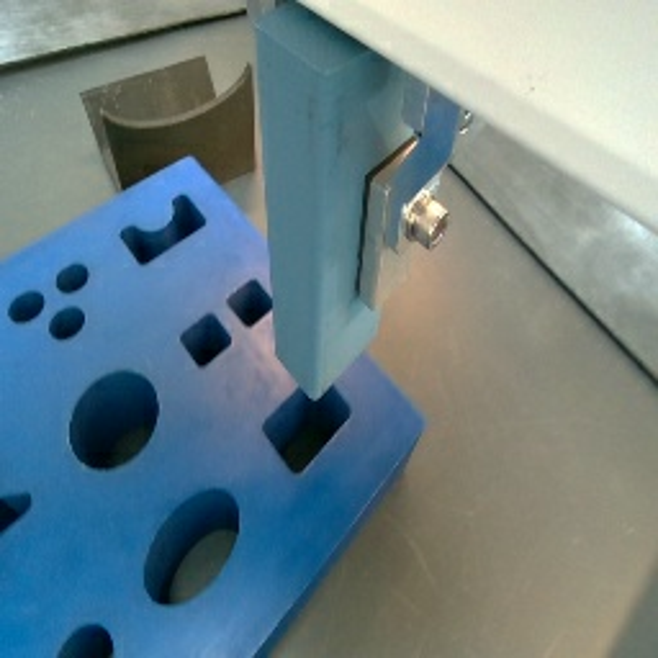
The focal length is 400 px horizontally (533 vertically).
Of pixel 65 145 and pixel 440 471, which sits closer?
pixel 440 471

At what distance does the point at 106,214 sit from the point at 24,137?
19.0cm

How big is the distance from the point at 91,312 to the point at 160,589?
0.123 meters

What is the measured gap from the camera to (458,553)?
238 mm

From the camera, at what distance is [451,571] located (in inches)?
9.18

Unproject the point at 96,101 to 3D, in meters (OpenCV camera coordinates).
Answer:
(-0.204, -0.157, 0.361)

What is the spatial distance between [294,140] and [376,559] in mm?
191

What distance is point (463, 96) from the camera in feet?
0.243

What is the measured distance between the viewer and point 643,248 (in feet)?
1.019

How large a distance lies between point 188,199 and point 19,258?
10.7 centimetres

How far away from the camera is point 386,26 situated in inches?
3.14

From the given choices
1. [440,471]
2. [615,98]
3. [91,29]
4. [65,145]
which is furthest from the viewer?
[91,29]

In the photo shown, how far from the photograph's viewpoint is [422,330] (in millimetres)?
314

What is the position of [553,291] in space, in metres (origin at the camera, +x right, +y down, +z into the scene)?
(0.202, -0.026, 0.346)

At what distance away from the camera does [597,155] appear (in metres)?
0.063

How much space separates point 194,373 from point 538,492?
22.4 cm

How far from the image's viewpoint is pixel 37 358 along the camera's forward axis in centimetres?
21.6

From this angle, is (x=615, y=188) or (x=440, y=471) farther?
(x=440, y=471)

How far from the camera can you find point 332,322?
0.471 feet

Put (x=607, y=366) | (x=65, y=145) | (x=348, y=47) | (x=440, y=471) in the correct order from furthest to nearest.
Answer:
1. (x=65, y=145)
2. (x=607, y=366)
3. (x=440, y=471)
4. (x=348, y=47)

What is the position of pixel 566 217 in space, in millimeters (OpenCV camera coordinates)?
(213, -75, 346)

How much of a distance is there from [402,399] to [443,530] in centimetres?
7.1

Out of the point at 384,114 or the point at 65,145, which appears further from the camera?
the point at 65,145
